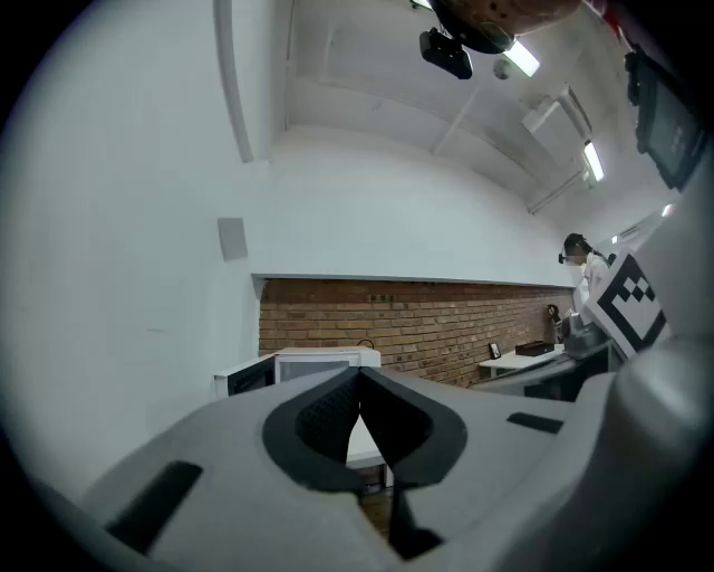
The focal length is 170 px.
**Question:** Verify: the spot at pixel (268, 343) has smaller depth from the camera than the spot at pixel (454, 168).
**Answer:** Yes

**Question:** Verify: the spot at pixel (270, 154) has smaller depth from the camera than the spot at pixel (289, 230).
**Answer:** No

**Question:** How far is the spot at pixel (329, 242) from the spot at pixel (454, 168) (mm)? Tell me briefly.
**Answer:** Looks like 1921mm.

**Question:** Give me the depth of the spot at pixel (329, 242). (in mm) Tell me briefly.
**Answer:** Around 986mm.

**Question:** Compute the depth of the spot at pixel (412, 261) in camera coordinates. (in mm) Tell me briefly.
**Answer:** Somewhere near 1082mm.

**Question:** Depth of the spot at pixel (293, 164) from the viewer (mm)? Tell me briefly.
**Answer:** I'd say 1103mm.

